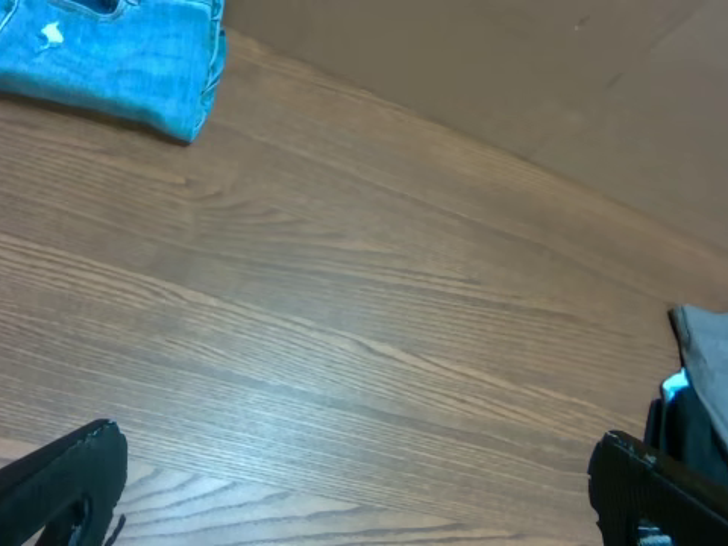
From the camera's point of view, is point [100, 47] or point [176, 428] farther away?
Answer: point [100, 47]
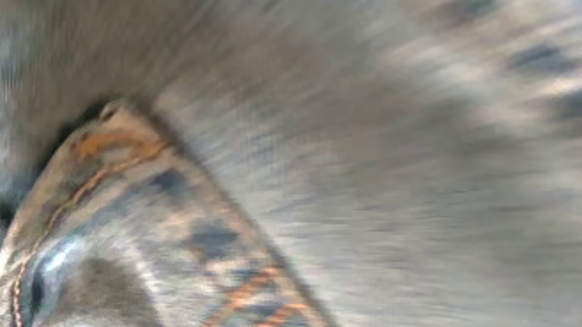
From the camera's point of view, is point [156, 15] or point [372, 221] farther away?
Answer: point [372, 221]
